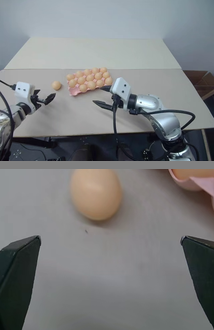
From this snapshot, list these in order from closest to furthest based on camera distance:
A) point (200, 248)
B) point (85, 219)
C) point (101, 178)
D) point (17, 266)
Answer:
point (17, 266) → point (200, 248) → point (101, 178) → point (85, 219)

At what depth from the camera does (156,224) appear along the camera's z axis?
6.66 inches

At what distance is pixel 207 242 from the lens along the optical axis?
92 mm

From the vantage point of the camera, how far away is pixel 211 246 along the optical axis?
0.085 metres

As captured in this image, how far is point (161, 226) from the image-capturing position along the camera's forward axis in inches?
6.61

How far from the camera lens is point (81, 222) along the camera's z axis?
0.171 meters

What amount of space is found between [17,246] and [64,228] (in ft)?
0.302

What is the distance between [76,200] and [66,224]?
2.3cm

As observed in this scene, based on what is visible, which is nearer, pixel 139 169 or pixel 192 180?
pixel 192 180

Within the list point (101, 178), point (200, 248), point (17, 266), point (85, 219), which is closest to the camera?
point (17, 266)

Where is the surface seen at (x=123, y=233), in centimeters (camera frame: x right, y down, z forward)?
(1.2, -1.2, 16.6)

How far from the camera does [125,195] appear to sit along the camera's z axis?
18.4 cm

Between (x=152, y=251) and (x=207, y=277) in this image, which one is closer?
(x=207, y=277)

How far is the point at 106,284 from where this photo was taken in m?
0.144

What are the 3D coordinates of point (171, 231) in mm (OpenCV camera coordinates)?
(49, -14, 166)

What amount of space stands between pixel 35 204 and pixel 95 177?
65 millimetres

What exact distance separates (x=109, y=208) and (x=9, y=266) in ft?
0.331

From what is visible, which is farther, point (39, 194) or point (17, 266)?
point (39, 194)

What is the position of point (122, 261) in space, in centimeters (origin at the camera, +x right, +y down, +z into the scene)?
(1.1, 0.8, 15.4)

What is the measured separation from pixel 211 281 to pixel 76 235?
0.105 m

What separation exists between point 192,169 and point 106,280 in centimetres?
10.2

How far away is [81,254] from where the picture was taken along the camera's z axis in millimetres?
156

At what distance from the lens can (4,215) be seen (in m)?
0.174
